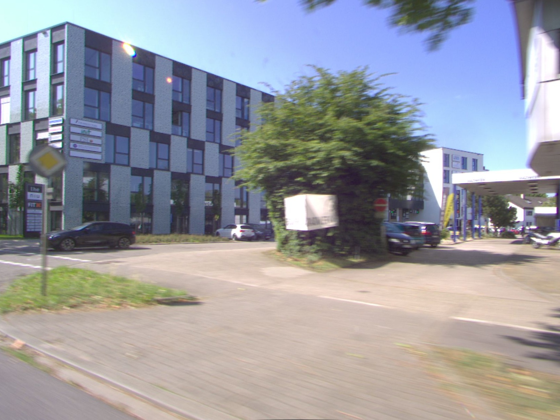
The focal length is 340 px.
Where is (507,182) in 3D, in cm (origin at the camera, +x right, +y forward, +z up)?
(1687, 2473, 198)

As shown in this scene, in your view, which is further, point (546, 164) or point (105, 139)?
point (105, 139)

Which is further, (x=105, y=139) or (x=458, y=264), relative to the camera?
(x=105, y=139)

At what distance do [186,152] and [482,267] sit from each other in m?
32.5

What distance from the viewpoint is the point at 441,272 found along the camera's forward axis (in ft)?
35.1

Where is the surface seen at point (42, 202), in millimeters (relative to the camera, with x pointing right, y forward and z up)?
(-17500, 26270, 548)

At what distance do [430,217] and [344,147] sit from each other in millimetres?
71543

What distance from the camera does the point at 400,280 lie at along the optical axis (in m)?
9.25

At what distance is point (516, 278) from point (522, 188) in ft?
79.8

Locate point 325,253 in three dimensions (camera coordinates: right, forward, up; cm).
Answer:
(195, 1449, -179)

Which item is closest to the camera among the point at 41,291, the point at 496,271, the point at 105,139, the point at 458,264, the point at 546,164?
the point at 41,291

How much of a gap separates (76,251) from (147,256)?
3953 mm

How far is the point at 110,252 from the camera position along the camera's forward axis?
16.8 metres

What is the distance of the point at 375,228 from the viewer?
15.6 meters

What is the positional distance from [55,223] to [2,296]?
30463 mm

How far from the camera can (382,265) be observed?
12287 millimetres

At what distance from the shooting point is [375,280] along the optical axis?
9.31 metres

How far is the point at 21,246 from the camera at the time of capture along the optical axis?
18693 mm

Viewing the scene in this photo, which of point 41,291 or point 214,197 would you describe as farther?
point 214,197

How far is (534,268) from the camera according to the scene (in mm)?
11395

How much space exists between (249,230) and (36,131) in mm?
21765

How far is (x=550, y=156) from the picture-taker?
41.3 ft

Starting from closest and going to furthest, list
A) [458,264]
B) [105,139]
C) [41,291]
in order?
[41,291] < [458,264] < [105,139]
